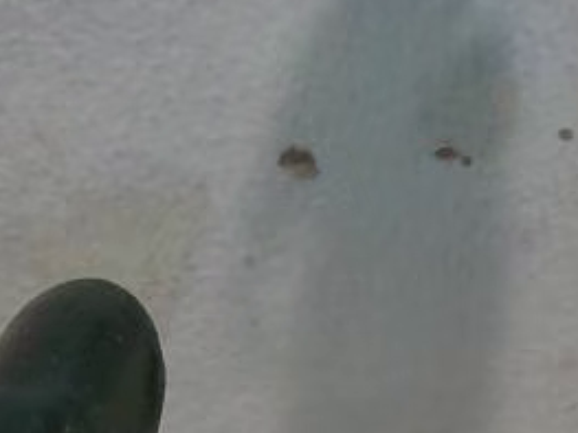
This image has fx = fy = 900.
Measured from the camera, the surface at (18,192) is 200 millimeters away.
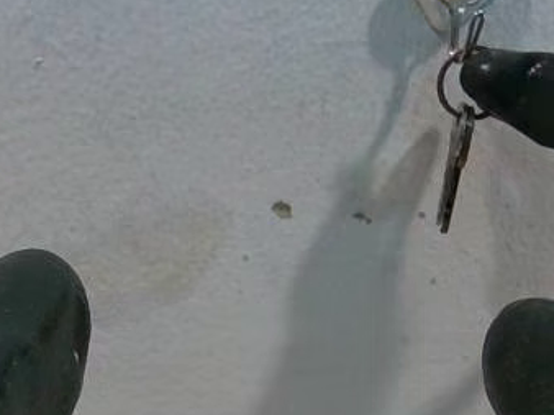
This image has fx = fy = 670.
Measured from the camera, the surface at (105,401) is 300 millimeters away.
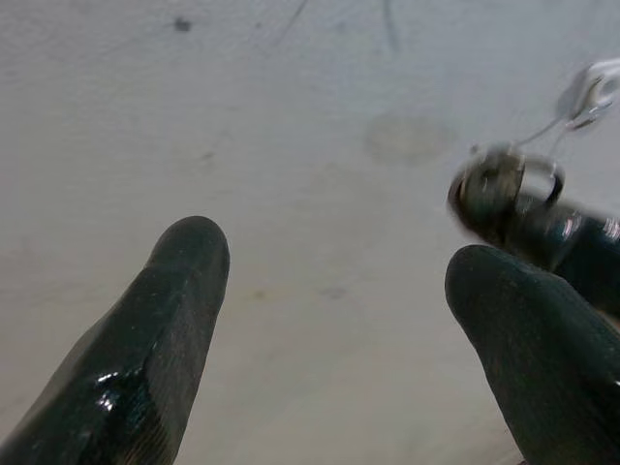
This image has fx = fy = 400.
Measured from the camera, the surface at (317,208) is 338 millimeters away.
